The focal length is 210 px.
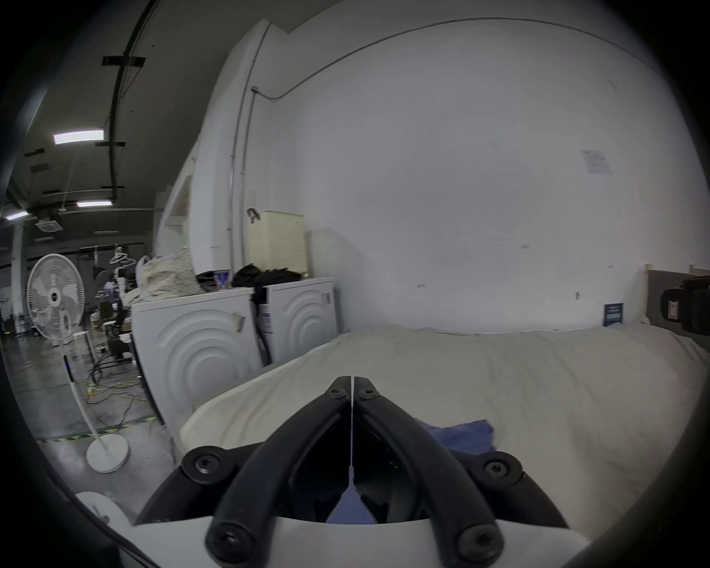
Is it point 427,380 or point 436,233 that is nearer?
point 427,380

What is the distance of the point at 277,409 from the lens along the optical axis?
51.5 cm

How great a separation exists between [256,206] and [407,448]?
2.223 m

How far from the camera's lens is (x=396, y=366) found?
0.747 metres

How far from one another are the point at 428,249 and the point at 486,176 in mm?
582

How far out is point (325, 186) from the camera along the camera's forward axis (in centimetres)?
158.8

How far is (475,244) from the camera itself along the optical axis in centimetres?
106.1

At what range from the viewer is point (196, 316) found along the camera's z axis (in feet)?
2.224

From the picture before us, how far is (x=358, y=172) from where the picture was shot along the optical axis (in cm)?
141.2

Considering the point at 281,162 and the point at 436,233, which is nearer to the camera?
the point at 436,233

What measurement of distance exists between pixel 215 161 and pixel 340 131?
118.9cm

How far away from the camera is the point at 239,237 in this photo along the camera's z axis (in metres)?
1.708

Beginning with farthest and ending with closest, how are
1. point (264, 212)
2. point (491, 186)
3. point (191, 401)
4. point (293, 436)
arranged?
point (264, 212) > point (491, 186) > point (191, 401) > point (293, 436)

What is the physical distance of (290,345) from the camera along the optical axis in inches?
43.41

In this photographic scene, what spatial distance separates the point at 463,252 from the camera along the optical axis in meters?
1.100

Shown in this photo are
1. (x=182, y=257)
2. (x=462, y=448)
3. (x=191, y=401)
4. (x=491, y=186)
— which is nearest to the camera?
(x=462, y=448)

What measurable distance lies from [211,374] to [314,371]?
454mm

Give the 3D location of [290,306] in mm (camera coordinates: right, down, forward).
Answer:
(-357, 120, 1128)

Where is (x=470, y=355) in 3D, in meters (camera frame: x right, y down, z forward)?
(0.468, 0.286, 0.743)

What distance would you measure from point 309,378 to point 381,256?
36.88 inches

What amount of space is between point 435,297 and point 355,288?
58.6 cm

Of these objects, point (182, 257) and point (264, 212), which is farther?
point (264, 212)

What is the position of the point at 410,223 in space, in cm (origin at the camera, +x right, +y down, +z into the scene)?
(34.4, -38.4, 125.8)
